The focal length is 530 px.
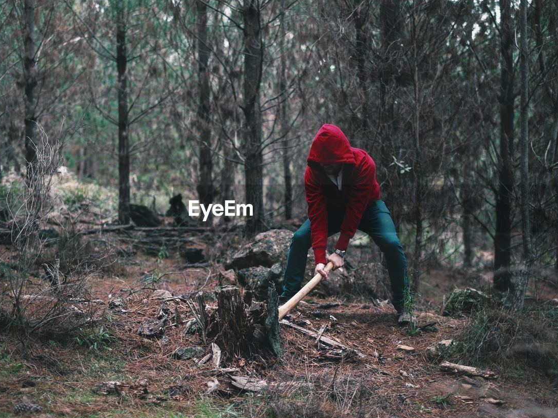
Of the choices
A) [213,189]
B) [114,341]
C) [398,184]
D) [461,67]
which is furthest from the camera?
[213,189]

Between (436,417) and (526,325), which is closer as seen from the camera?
(436,417)

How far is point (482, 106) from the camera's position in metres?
7.95

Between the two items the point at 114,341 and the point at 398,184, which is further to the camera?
the point at 398,184

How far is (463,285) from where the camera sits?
367 inches

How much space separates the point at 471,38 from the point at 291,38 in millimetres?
2679

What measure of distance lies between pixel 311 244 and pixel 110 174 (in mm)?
17940

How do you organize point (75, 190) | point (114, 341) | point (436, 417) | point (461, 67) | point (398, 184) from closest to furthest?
point (436, 417), point (114, 341), point (398, 184), point (461, 67), point (75, 190)

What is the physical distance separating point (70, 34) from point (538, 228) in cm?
869

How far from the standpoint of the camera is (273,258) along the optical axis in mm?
6383

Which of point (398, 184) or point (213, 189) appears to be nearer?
point (398, 184)

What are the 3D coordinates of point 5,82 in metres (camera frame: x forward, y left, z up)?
(11.06, 5.76, 2.66)

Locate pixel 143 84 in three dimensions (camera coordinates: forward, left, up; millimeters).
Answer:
(9936, 2548, 2340)

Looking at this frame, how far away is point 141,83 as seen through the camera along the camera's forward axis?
13.2 meters

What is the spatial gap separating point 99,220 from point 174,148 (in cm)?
527

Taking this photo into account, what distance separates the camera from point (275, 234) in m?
6.74

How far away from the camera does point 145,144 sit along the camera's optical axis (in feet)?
36.8

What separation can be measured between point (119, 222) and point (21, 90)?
314 centimetres

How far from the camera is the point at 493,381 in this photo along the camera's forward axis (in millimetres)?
3716

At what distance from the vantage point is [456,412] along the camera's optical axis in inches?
128

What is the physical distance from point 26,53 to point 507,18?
23.4ft

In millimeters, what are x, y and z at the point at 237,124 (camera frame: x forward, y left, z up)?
(8505, 674, 1365)

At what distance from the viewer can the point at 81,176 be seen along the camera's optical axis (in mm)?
20184
